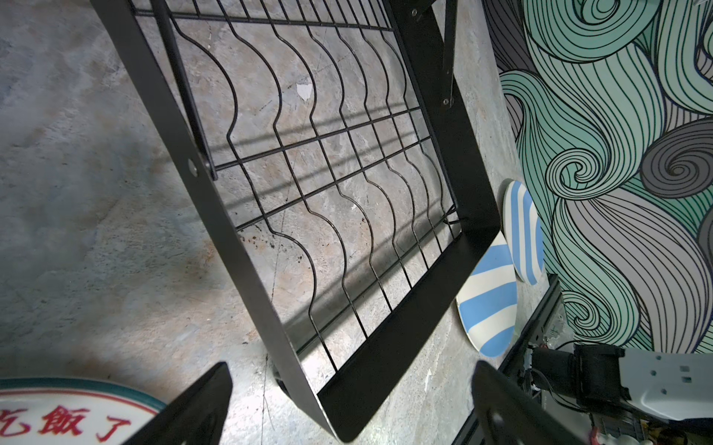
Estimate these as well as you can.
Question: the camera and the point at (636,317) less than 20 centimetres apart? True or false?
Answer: False.

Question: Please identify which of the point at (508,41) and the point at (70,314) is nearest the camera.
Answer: The point at (70,314).

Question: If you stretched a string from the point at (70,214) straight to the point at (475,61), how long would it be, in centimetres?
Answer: Approx. 61.7 centimetres.

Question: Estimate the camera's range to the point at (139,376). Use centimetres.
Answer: Approx. 13.7 centimetres.

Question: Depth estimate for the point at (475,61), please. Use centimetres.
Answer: Approx. 49.6 centimetres.

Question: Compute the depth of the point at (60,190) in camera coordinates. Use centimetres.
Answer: Approx. 12.8 centimetres.

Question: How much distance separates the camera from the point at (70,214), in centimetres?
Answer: Approx. 12.9 centimetres.

